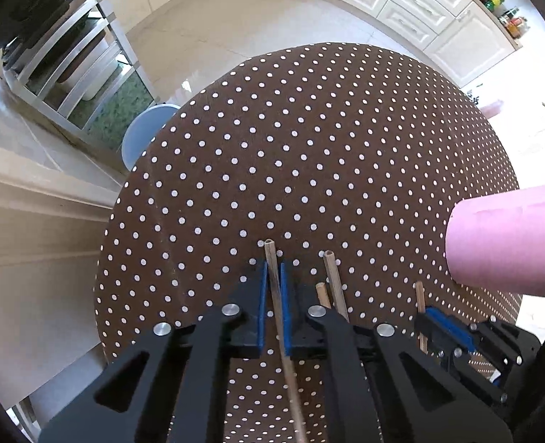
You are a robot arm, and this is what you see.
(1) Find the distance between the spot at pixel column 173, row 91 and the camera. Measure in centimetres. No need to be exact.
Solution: The camera is 82 cm from the spot at pixel column 173, row 91.
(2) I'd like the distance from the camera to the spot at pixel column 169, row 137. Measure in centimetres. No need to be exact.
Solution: 12 cm from the camera.
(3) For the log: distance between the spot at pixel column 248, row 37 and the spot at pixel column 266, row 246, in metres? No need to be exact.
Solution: Around 1.24 m.
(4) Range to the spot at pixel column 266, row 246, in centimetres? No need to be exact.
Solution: It's 12 cm away.
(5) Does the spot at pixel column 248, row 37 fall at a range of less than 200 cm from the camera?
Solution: yes
